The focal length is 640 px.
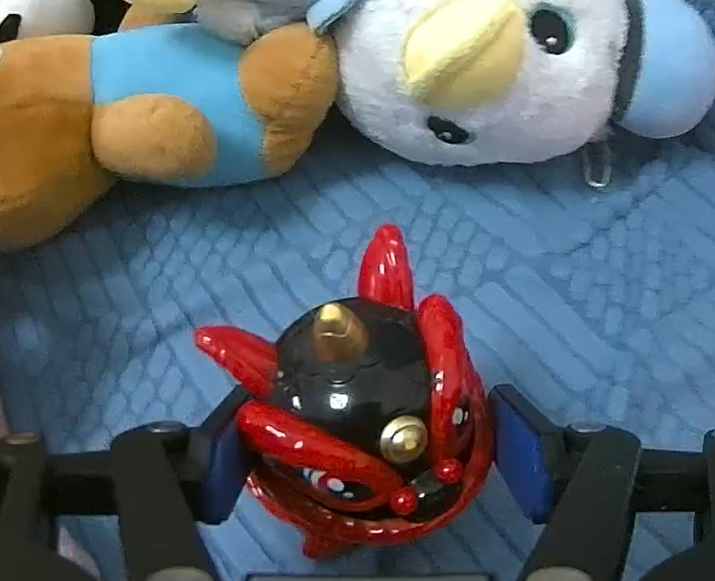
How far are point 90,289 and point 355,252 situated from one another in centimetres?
10.6

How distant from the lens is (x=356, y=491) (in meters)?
0.12

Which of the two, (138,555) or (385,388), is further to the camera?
(385,388)

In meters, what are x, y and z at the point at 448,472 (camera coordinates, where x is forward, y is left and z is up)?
(0.122, -0.017, -0.035)

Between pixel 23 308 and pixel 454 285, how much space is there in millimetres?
170

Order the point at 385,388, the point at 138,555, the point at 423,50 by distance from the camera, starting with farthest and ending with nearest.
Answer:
the point at 423,50 → the point at 385,388 → the point at 138,555

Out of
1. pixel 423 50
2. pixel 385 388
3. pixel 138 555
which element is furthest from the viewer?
pixel 423 50

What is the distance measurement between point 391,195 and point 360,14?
0.08 meters

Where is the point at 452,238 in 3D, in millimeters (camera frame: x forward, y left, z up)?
(257, -37, 20)

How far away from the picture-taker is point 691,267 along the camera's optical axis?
0.25 meters

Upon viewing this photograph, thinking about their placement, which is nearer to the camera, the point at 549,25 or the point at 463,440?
the point at 463,440

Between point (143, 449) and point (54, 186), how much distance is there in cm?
16.6

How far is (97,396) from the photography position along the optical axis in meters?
0.22

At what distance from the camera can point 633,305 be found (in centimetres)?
23.6

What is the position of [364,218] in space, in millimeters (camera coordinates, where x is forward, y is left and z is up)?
(264, -3, 29)

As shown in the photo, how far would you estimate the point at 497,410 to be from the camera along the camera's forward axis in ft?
0.43

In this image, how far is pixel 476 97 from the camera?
214 millimetres

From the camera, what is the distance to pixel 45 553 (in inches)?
2.44

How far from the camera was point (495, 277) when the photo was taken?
24.6cm

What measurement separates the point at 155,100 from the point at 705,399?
0.22 meters

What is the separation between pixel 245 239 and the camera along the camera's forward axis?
0.26 meters

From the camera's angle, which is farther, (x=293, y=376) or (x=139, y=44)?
(x=139, y=44)

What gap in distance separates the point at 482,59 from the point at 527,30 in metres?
0.02
